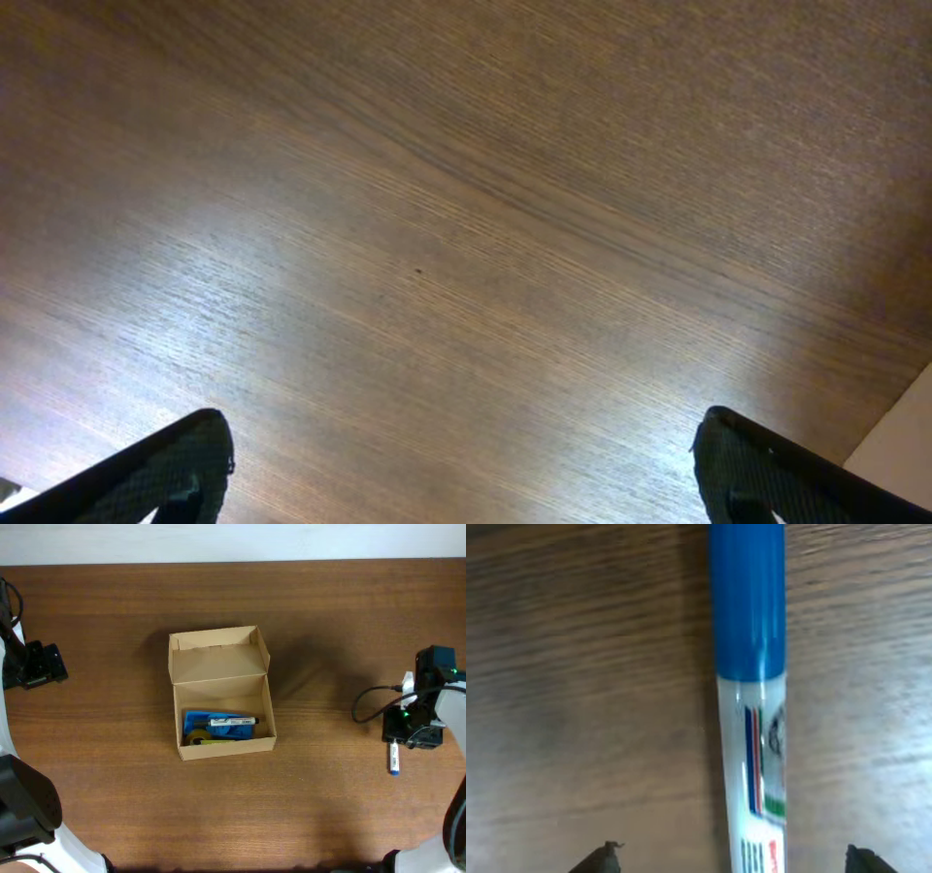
### In the approach direction, what's the distance between the fingertips and the blue cap at (747, 579)? Reply in plain English.
The blue cap at (747, 579): 20 mm.

### I'd like to know the vertical offset, gripper frame, from my fingers' line to the blue cap at (747, 579). Reply in plain English.
Looks like 56 mm up.

